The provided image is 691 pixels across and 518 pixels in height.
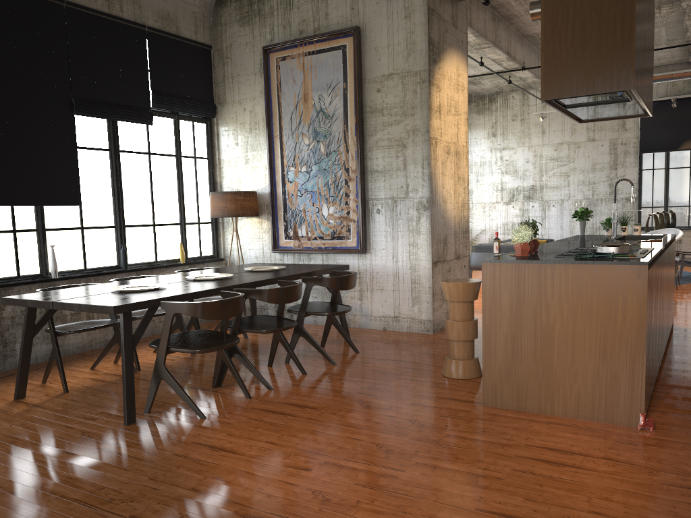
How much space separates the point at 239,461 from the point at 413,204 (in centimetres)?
487

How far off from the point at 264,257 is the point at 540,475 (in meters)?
6.49

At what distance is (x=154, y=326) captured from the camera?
8732 mm

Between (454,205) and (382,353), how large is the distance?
9.02 feet

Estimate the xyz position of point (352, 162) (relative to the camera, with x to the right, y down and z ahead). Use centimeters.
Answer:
(10, -163, 845)

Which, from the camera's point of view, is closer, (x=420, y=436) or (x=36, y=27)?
(x=420, y=436)

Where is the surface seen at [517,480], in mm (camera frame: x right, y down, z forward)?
(1068, 1254, 3705)

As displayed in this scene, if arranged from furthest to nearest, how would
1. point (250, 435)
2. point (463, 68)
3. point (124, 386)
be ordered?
point (463, 68) → point (124, 386) → point (250, 435)

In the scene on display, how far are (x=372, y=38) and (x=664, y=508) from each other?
22.3 feet

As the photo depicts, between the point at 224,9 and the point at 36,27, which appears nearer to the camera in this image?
the point at 36,27

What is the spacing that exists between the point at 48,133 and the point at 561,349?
633cm

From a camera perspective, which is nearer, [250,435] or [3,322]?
[250,435]

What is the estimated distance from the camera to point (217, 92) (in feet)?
31.7

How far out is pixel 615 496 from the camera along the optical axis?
3.47m

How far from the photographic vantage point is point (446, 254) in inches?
335

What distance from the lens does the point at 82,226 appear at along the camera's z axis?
779cm

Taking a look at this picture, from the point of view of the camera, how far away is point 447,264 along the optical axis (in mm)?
8539

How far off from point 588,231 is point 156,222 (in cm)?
1312

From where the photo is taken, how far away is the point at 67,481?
389 centimetres

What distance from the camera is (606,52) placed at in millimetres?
4398

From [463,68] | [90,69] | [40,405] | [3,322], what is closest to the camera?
[40,405]

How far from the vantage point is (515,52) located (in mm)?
12241

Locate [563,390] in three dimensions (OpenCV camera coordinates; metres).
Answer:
(1.73, 0.89, 4.77)
